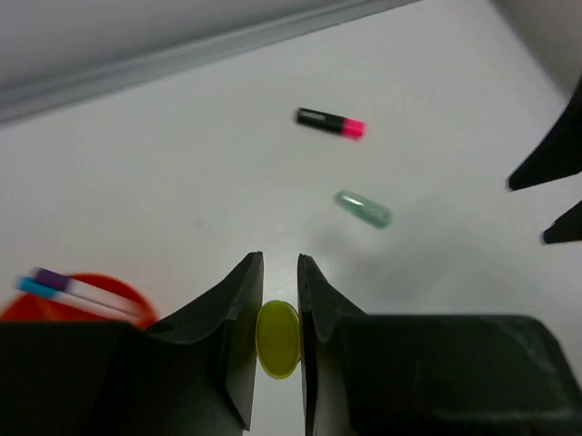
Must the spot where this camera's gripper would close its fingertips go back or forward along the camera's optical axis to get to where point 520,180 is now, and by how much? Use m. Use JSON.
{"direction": "forward", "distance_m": 0.185}

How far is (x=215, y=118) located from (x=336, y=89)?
0.668 ft

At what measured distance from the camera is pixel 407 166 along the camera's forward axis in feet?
1.842

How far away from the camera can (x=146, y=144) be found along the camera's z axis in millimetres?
466

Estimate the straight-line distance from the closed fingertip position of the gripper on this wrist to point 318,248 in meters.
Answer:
0.336

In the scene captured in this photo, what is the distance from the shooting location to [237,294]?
98mm

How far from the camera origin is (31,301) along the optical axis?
305mm

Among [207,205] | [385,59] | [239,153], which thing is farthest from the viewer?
[385,59]

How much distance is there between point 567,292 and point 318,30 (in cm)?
59.5

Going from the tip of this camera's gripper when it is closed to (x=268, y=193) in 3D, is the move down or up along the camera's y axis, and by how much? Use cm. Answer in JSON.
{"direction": "up", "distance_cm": 5.2}

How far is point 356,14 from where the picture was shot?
2.097 feet

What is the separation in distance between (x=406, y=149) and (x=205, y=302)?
21.26 inches

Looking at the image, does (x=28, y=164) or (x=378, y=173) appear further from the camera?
(x=378, y=173)

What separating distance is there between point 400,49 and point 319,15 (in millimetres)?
156

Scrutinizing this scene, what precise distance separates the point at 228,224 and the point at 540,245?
50.6 cm

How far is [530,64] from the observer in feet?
2.352

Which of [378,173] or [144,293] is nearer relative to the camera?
[144,293]

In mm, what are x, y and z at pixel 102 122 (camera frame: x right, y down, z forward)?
(-250, -125, 460)

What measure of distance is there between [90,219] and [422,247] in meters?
0.445

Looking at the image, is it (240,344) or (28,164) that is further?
(28,164)

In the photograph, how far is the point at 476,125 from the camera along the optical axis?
625 mm

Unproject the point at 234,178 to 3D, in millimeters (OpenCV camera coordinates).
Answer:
(-82, -54, 482)

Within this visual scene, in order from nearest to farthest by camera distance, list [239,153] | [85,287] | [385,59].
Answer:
[85,287], [239,153], [385,59]

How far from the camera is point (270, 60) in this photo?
55.7cm

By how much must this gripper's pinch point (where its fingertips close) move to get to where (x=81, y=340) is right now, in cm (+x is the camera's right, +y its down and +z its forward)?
(-1.3, -0.7, -11.6)

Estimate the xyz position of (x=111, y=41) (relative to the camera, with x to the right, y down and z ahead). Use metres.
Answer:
(-0.257, -0.249, 0.495)

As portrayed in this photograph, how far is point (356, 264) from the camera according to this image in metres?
0.489
